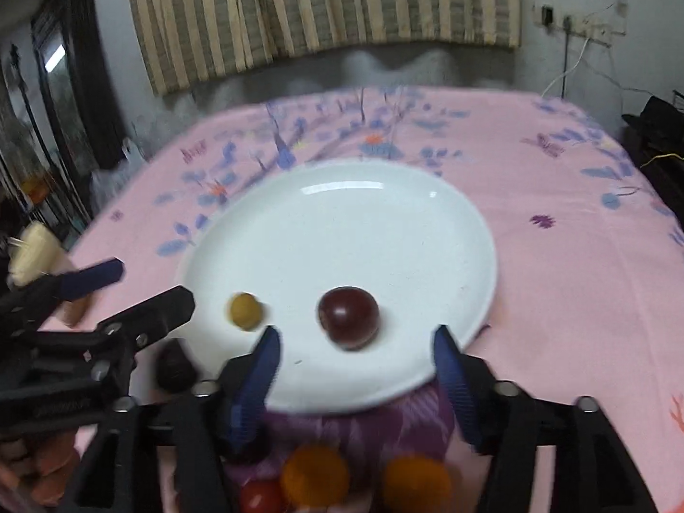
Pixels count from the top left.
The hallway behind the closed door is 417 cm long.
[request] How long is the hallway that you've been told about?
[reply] The hallway is 417 cm long.
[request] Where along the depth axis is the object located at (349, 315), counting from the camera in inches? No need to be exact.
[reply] Around 7 in.
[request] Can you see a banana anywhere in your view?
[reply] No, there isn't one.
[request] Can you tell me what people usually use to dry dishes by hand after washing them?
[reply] A dish towel
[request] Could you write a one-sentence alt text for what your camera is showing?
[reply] A black gripper reaches toward a white plate holding two small round items on a pink floral cloth.
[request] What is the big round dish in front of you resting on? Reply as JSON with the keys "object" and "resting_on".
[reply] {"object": "white plate", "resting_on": "pink floral cloth"}
